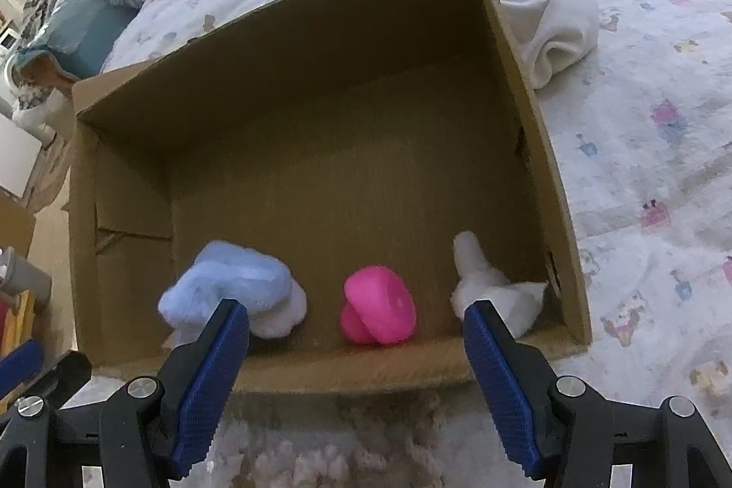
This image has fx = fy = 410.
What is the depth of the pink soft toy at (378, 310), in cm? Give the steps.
Real size: about 4.1 cm
Edge pixels: (378, 266), (378, 342)
Size in pixels = 342 - 266 = 76 px
Distance = focal length * real size / size in pixels = 410 * 4.1 / 76 = 22.1 cm
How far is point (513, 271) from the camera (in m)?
0.217
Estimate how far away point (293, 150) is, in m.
0.284
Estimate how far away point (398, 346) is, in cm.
20.9
